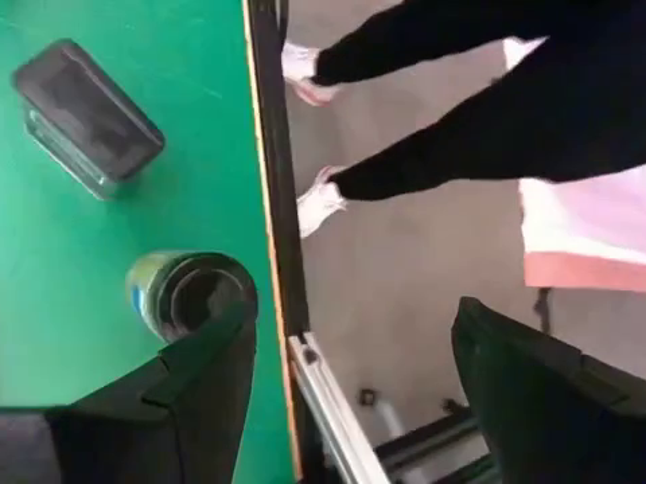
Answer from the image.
Depth reading at the surface at column 261, row 61? Report lengths in inches. Reply in plain English.
From the look of it, the surface at column 261, row 61 is 11.9 inches from the camera.
i need the depth for the surface at column 427, row 82
Report lengths in inches. Reply in plain English.
Looking through the camera, the surface at column 427, row 82 is about 52.4 inches away.
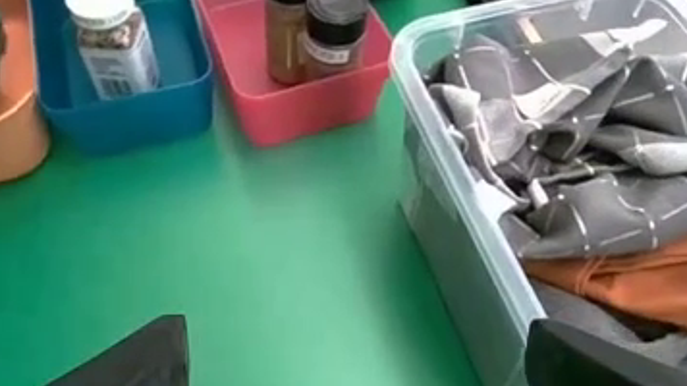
Depth reading at the surface at column 300, row 8? Report lengths in inches. Reply in plain English.
From the look of it, the surface at column 300, row 8 is 18.7 inches from the camera.
i need the depth for the surface at column 365, row 263
Report lengths in inches. Reply in plain English.
Looking through the camera, the surface at column 365, row 263 is about 18.0 inches away.
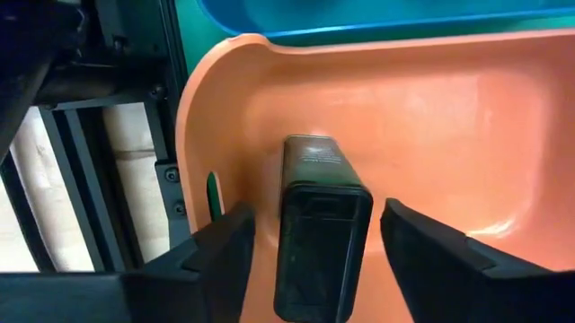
Depth reading at the surface at column 163, row 232? Report lengths in inches. Reply in plain English.
From the look of it, the surface at column 163, row 232 is 6.9 inches from the camera.
i need the depth for the surface at column 89, row 179
Report lengths in inches. Reply in plain English.
Looking through the camera, the surface at column 89, row 179 is about 5.9 inches away.
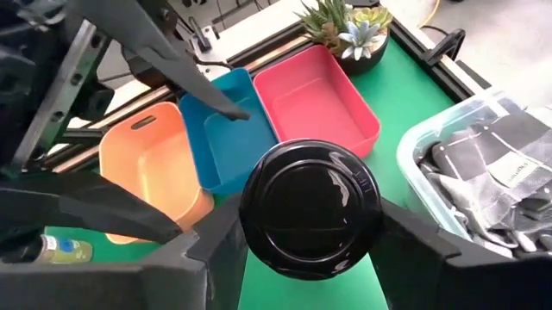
Depth reading at the surface at column 247, row 96? Report lengths in inches. Reply in plain English.
From the look of it, the surface at column 247, row 96 is 19.7 inches from the camera.
i need the depth for the surface at column 186, row 128
Report lengths in inches. Reply in plain English.
Looking through the camera, the surface at column 186, row 128 is about 17.4 inches away.
